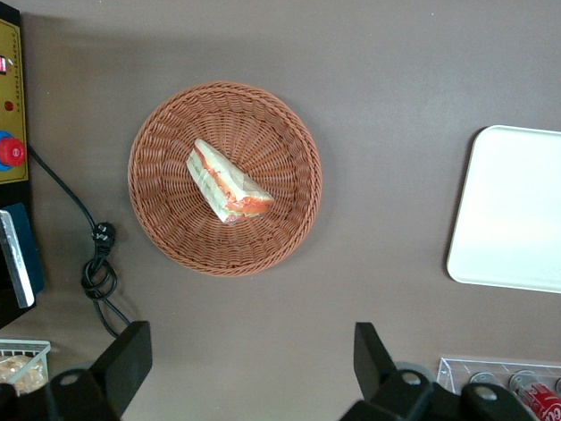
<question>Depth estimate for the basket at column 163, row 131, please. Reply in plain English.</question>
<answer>Roughly 0.527 meters.</answer>
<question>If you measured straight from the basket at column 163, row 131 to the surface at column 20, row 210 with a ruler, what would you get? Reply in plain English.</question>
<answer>0.257 meters or so.</answer>
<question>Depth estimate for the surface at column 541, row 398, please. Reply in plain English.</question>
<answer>Somewhere near 0.593 meters.</answer>
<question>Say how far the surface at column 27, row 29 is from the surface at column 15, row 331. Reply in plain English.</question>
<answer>Estimated: 0.523 meters.</answer>
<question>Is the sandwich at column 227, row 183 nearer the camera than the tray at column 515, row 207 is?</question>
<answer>yes</answer>
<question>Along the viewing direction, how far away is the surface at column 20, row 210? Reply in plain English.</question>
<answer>Maybe 0.539 meters.</answer>
